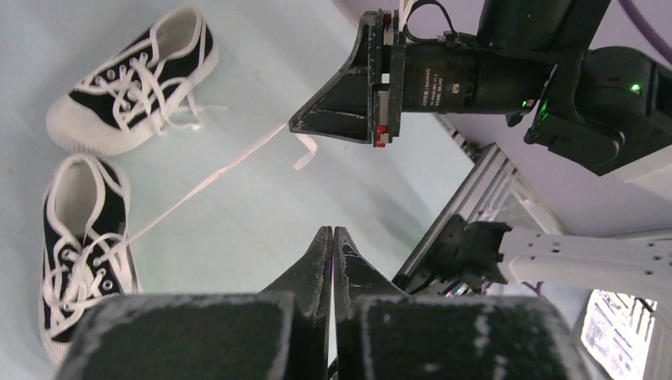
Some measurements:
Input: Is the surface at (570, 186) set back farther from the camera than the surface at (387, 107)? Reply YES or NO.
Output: YES
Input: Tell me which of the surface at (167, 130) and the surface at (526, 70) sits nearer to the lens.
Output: surface at (526, 70)
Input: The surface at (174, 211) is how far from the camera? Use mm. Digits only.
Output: 451
